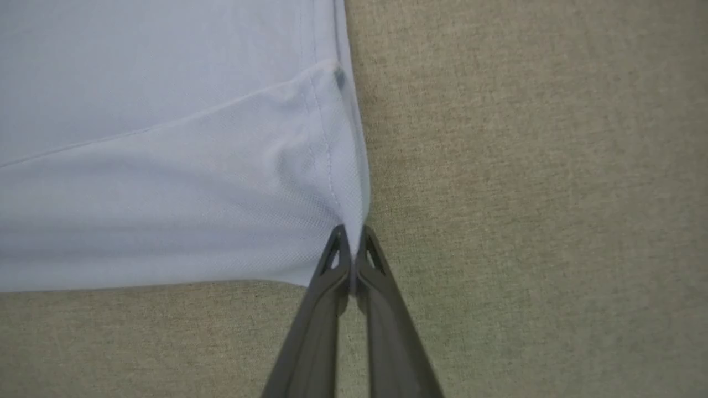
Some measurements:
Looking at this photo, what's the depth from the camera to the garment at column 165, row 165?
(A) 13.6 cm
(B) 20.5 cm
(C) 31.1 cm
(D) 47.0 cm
A
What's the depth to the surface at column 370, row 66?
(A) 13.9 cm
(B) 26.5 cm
A
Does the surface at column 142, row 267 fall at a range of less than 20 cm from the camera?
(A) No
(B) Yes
B
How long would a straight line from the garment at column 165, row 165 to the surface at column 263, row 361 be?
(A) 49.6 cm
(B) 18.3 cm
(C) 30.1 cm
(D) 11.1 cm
D
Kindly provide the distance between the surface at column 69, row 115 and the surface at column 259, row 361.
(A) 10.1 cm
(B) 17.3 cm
B
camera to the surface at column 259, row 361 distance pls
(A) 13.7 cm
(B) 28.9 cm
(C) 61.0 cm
A
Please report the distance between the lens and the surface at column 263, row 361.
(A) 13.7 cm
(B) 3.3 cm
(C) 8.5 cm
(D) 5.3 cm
A
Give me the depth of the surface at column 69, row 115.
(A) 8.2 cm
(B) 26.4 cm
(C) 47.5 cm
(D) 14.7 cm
D
